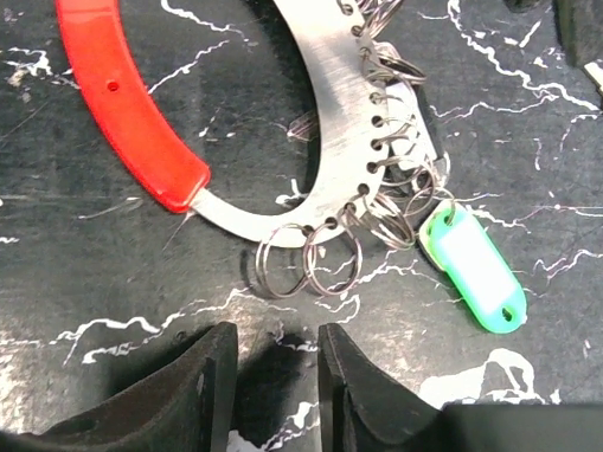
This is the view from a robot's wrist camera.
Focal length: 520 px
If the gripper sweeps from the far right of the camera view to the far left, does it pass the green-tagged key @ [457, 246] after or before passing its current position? before
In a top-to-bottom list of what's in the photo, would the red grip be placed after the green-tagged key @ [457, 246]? no
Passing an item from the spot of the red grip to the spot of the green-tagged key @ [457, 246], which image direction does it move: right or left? right
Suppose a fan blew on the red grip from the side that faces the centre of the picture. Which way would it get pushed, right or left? left
